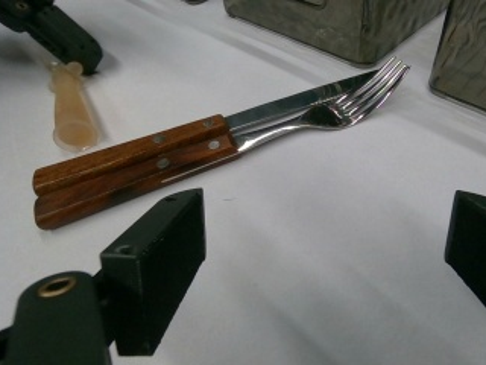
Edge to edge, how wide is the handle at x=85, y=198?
1.5 cm.
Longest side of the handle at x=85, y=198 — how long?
9.5 cm.
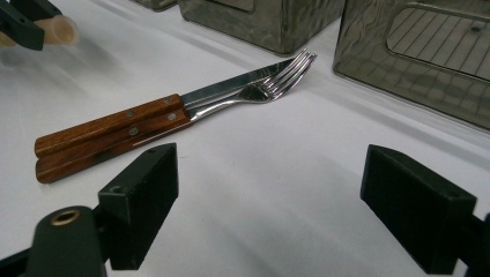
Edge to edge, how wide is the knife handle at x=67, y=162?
1.5 cm.
